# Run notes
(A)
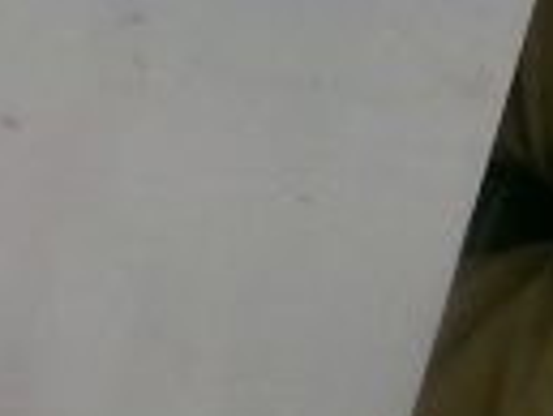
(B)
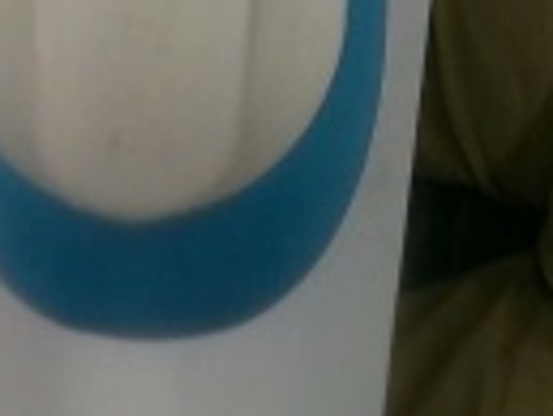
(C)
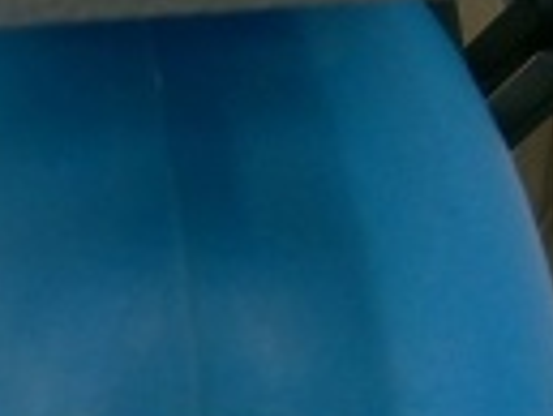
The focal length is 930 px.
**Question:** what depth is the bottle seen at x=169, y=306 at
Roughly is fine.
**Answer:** 6 cm

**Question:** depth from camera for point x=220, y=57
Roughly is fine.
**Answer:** 7 cm

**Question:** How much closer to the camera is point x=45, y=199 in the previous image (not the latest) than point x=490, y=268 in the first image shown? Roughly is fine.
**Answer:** 38 cm

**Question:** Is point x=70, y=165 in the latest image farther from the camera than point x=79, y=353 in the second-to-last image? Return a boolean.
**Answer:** false

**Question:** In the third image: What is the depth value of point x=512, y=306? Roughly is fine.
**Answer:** 8 cm

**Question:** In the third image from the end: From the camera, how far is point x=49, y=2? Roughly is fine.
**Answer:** 30 cm

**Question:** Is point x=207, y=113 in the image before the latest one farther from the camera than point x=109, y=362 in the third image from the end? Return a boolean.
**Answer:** false

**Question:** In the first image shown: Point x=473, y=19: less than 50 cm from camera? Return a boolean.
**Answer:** true

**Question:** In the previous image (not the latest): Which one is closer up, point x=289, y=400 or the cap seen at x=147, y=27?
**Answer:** the cap seen at x=147, y=27

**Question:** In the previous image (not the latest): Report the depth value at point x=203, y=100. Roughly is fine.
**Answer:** 8 cm

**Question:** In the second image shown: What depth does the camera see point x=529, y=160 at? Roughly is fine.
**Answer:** 48 cm

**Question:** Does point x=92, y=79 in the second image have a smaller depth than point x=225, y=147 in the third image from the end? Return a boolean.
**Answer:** true

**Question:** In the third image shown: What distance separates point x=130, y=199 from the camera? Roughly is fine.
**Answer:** 7 cm

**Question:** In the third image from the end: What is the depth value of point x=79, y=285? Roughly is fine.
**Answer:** 30 cm

